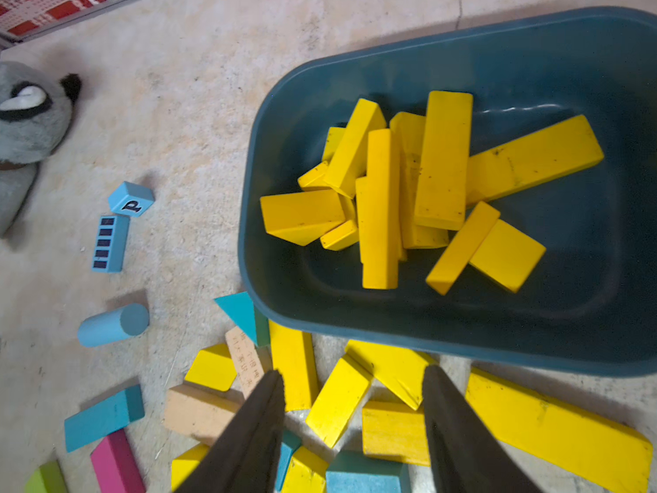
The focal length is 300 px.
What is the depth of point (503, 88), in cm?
19.9
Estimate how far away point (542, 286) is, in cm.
18.9
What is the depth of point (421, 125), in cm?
21.2
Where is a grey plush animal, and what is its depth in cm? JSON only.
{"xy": [0, 116], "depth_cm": 32.5}
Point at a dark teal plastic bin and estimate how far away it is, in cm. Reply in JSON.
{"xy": [626, 299], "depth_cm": 16.5}
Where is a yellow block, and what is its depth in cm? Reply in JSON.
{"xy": [599, 450], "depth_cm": 15.9}
